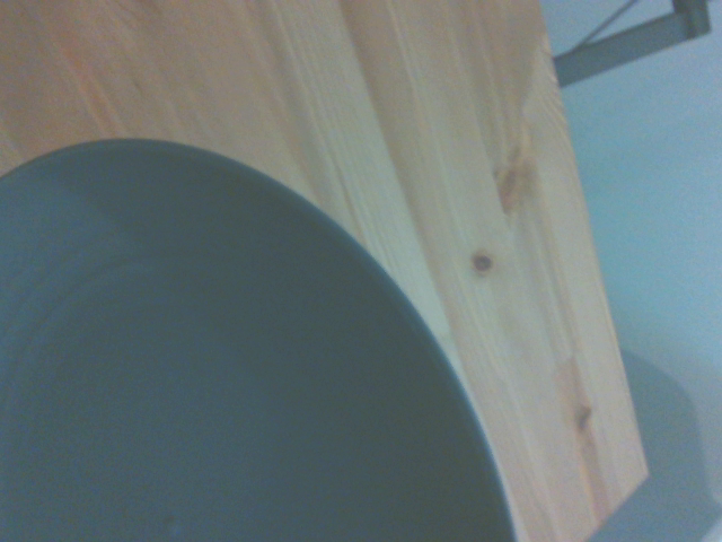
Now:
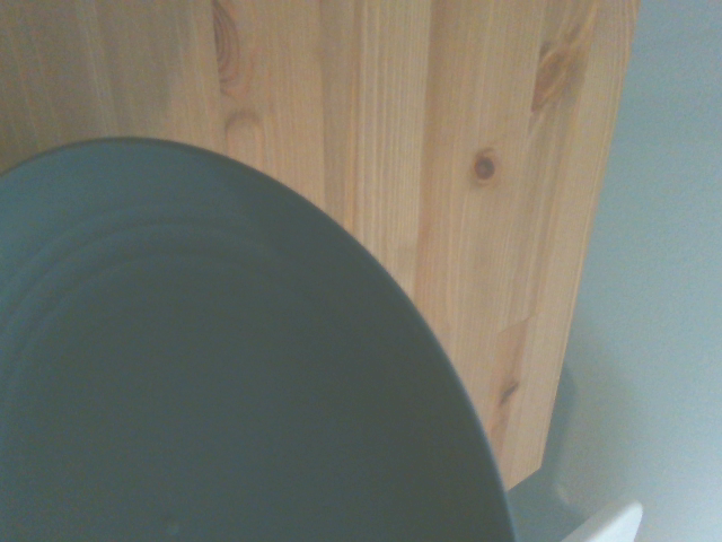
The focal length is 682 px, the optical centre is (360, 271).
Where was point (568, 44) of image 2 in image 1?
[513, 161]
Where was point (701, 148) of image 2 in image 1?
[703, 164]
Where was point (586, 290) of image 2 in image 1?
[664, 309]
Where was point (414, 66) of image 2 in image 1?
[402, 222]
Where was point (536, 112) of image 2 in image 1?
[508, 213]
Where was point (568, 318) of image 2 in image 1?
[613, 345]
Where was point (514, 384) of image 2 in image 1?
[586, 410]
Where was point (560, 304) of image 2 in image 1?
[599, 336]
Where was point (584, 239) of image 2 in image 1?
[597, 282]
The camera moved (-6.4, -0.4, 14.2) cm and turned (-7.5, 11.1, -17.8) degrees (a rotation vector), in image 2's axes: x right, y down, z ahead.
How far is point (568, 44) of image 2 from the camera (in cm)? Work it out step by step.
Match in image 1: (513, 161)
Lens distortion: small
With the camera's turn undone = (513, 161) rotated by (7.5, -11.1, 17.8) degrees = (422, 105)
Disparity in x = 422 - 568 = -146 px
Pixels from centre = 422 - 360 = 62 px
Depth = (focal length * move right - pixels from centre * move ahead) / disparity = (682 * (-6.4) - 62 * 14.2) / (-146) = (-4364.8 - 880.4) / (-146) = -5245.2 / (-146) = 35.9 cm
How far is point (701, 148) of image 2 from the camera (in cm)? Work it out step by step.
Match in image 1: (703, 164)
Lens distortion: small
With the camera's turn undone = (703, 164) rotated by (7.5, -11.1, 17.8) degrees = (585, 169)
Disparity in x = 585 - 701 = -116 px
Pixels from centre = 585 - 360 = 225 px
Depth = (focal length * move right - pixels from centre * move ahead) / disparity = (682 * (-6.4) - 225 * 14.2) / (-116) = (-4364.8 - 3195) / (-116) = -7559.8 / (-116) = 65.2 cm
